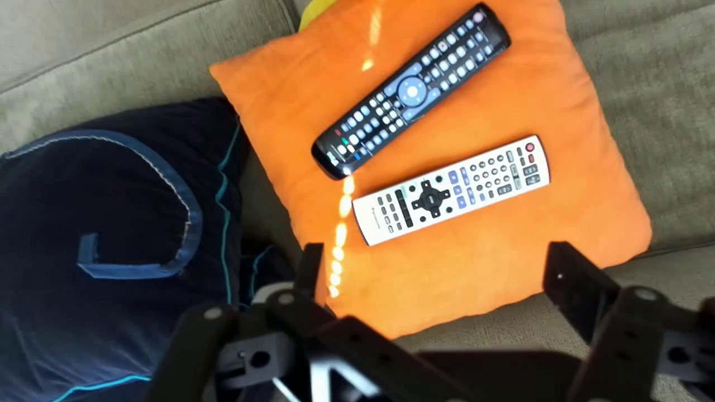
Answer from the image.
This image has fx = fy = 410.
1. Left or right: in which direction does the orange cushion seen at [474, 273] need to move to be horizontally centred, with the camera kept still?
left
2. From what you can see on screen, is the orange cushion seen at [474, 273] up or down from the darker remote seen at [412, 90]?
down
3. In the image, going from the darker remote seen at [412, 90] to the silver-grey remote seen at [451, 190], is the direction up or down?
down
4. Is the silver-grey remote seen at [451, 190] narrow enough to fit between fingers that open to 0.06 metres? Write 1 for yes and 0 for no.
1
